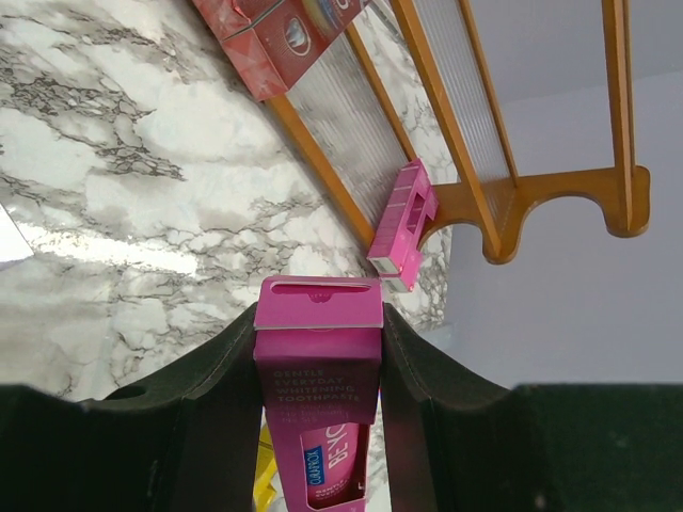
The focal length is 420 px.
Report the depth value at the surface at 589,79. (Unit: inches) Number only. 28.0
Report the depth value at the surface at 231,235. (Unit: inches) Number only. 15.3
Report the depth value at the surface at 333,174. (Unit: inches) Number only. 18.3
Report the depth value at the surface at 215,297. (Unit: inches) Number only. 14.8
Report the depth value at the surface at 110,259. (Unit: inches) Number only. 11.9
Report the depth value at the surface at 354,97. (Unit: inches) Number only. 20.6
